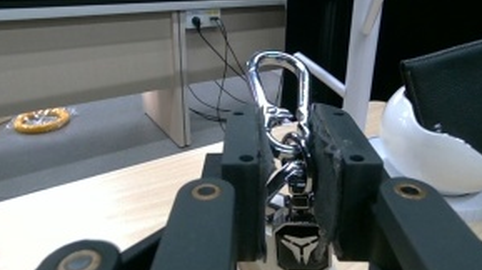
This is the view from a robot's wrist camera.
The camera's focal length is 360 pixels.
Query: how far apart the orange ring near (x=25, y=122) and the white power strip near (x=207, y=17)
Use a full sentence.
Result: The white power strip near (x=207, y=17) lies at a distance from the orange ring near (x=25, y=122) of about 119.2 cm.
